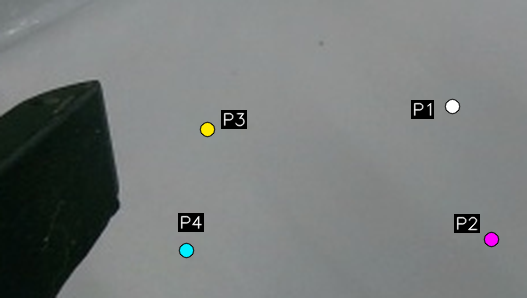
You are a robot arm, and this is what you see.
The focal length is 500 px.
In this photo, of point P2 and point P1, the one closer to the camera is point P2.
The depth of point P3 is 243 millimeters.
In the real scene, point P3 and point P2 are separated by 136 millimeters, point to point.
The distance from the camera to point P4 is 214 millimeters.
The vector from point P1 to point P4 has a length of 138 millimeters.
